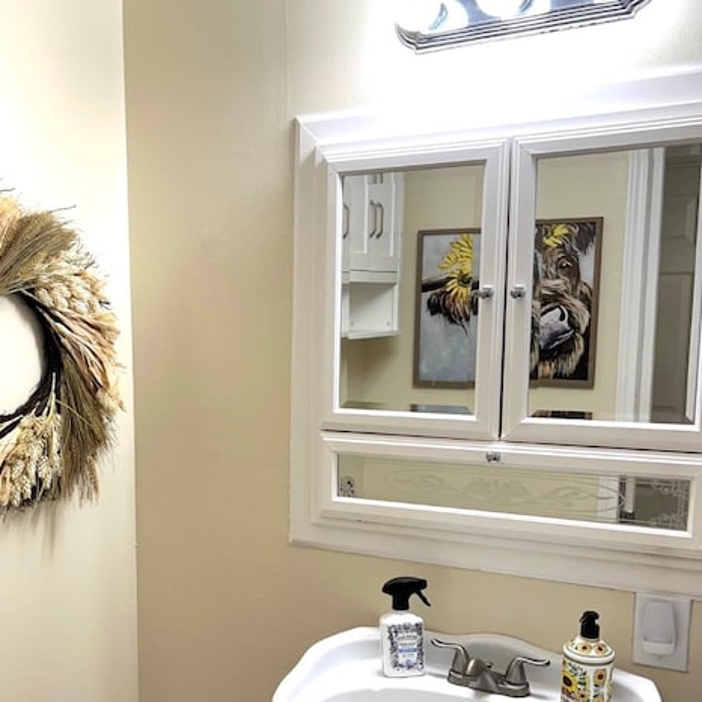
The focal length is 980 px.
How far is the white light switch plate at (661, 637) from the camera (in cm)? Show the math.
Edges: (661, 595), (661, 670)
Physical size ≈ 12.9 cm
Apparent size = 670 - 595 = 75 px
Depth = focal length * physical size / apparent size = 980 * 12.9 / 75 = 168.6 cm
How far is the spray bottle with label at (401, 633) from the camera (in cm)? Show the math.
Edges: (407, 576), (399, 678)
Physical size ≈ 19.4 cm
Apparent size = sqrt((407 - 399)^2 + (678 - 576)^2) = 102 px
Depth = focal length * physical size / apparent size = 980 * 19.4 / 102 = 186.4 cm
